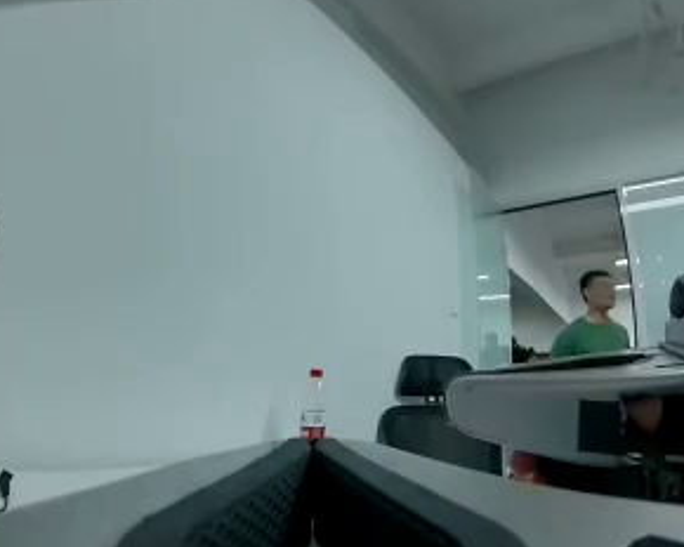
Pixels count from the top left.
Is the surface at (383, 411) or the surface at (633, 180) the nearer one? -> The nearer one is the surface at (383, 411).
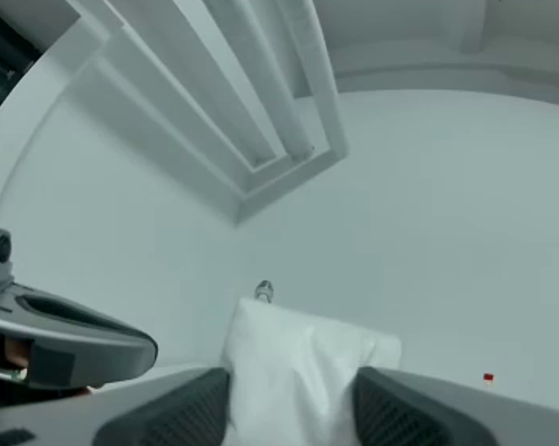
Is the surface at (375, 96) or the surface at (322, 252) the nearer one? -> The nearer one is the surface at (322, 252).
